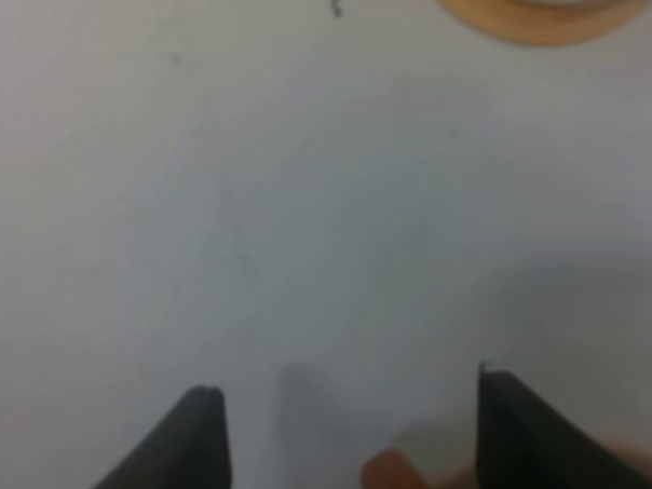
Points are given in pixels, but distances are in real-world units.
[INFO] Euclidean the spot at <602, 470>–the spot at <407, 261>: 0.081 m
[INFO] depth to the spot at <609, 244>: 0.162 m
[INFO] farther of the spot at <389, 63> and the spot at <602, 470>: the spot at <389, 63>
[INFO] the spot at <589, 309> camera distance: 0.160 m
